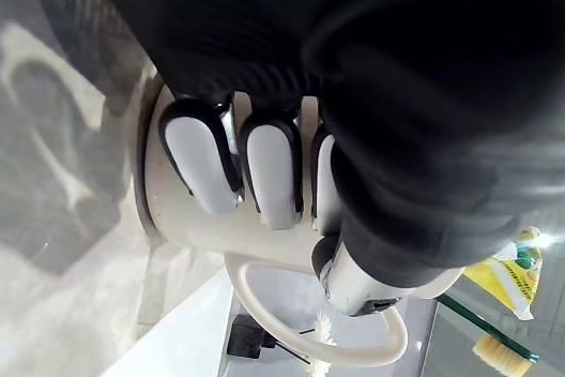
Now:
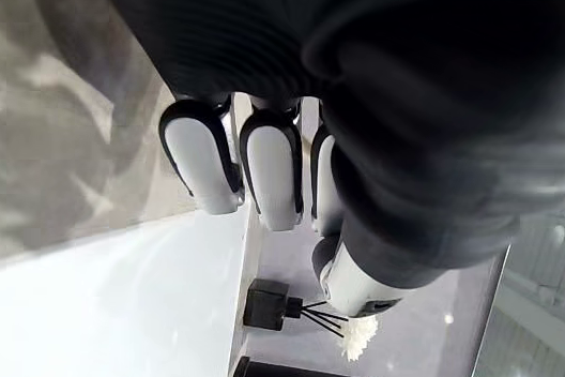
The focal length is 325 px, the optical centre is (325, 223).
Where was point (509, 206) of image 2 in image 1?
on the gripper
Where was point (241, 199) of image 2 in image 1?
on the gripper
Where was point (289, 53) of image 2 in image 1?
on the gripper
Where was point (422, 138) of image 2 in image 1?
on the gripper
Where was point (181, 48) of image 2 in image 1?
on the gripper
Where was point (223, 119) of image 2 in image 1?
on the gripper
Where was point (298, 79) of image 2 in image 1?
on the gripper
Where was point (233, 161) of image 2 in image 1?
on the gripper
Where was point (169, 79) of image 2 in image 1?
on the gripper
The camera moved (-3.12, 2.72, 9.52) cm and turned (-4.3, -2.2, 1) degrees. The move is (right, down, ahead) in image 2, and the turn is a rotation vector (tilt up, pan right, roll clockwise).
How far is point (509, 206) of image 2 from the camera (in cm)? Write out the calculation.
Match in image 1: it moves with the camera, so can't triangulate
Depth by eye ≈ 7.0 cm
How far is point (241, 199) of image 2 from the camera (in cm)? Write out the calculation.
Match in image 1: it moves with the camera, so can't triangulate
Depth by eye ≈ 12.1 cm
